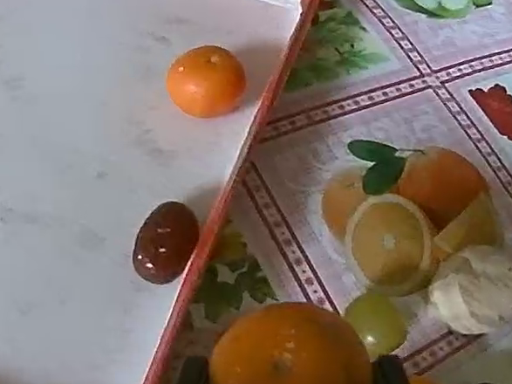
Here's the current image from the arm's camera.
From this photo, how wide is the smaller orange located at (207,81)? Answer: 3.4 cm
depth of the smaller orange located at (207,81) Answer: 21.6 cm
